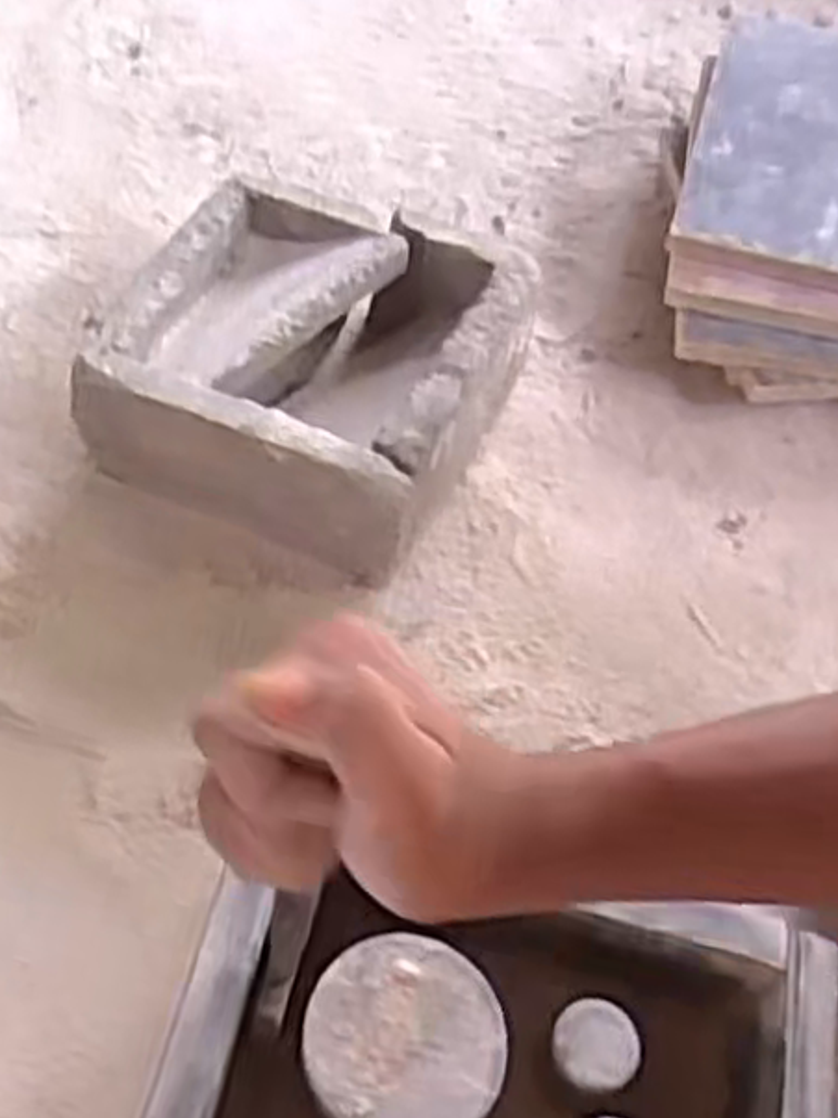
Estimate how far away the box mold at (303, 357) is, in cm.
75.3
